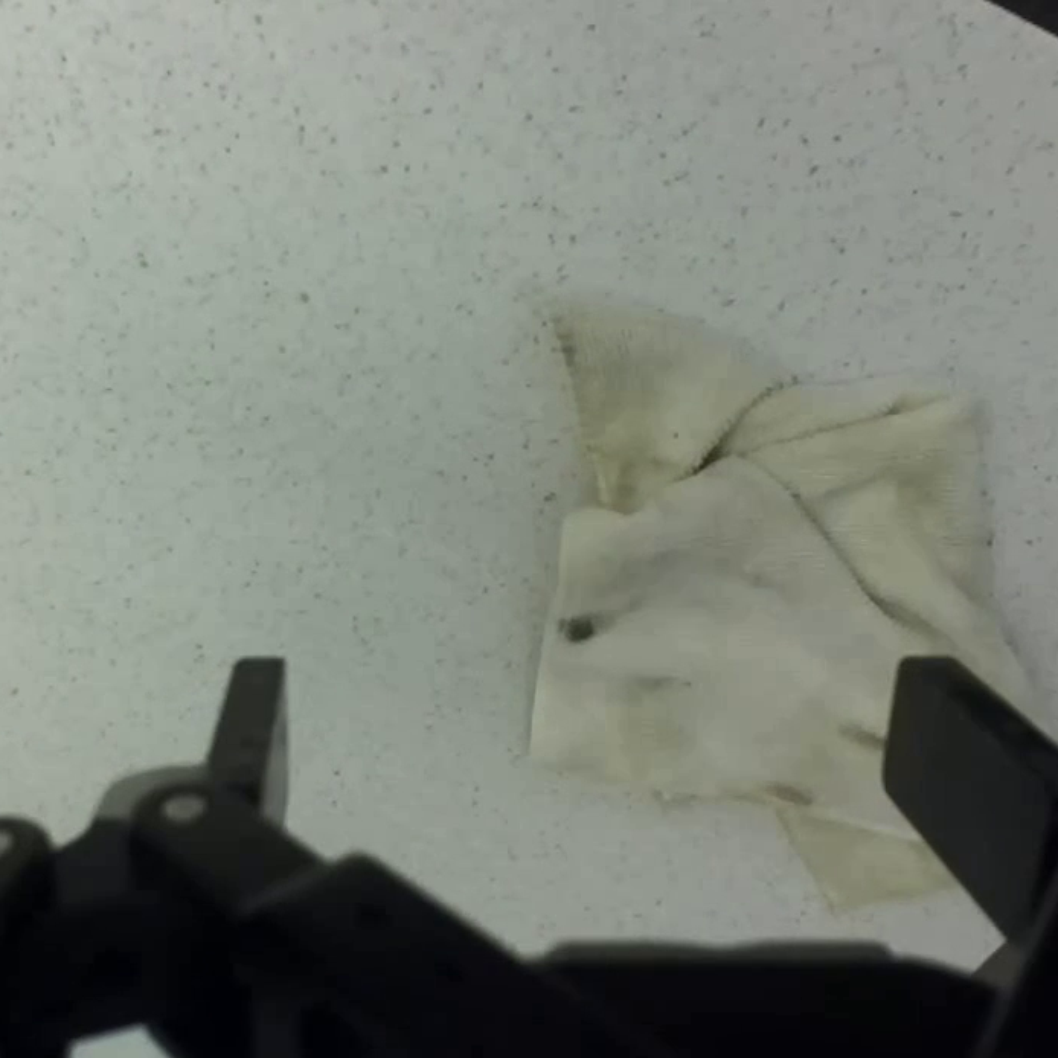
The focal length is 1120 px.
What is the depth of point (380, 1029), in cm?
8.2
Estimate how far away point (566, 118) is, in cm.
31.0
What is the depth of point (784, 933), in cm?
44.4
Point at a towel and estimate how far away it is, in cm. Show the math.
Location: (711, 610)
Edge pixels: (553, 595), (998, 613)
Span in pixels = √((998 − 553)² + (613 − 595)²) = 445 px
Actual span ≈ 14.3 cm
Distance from the camera = focal length × actual span ÷ span in pixels = 1120 × 14.3 ÷ 445 = 36.0 cm
